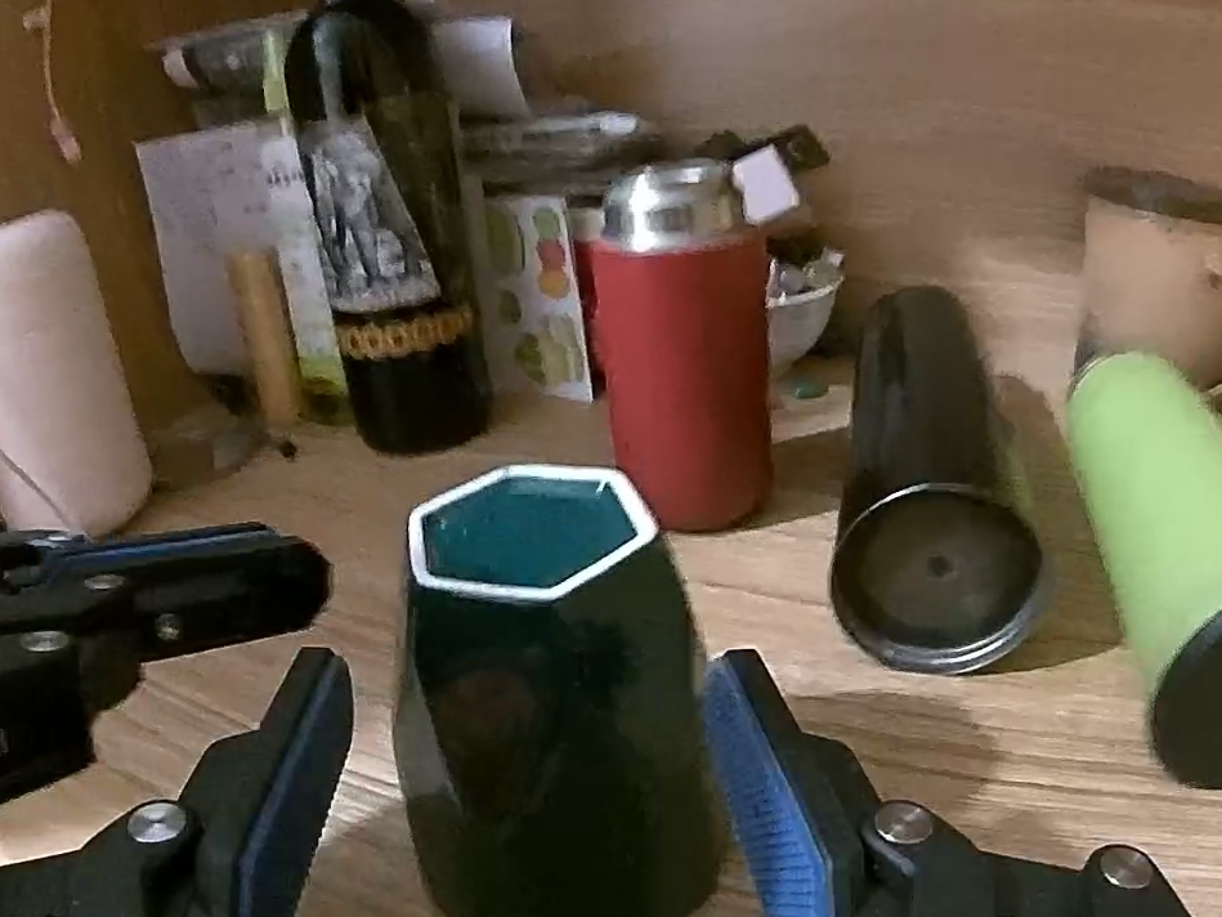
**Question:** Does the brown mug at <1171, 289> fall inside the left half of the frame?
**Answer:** No

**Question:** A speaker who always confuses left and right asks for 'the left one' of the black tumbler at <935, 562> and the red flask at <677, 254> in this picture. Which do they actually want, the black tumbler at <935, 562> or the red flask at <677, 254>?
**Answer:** The black tumbler

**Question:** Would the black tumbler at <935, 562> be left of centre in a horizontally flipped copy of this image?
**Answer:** Yes

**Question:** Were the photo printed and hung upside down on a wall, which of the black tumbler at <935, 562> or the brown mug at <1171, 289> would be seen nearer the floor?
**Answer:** The brown mug

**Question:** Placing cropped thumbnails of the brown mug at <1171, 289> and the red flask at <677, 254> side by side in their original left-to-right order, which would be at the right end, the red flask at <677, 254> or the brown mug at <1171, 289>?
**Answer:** The brown mug

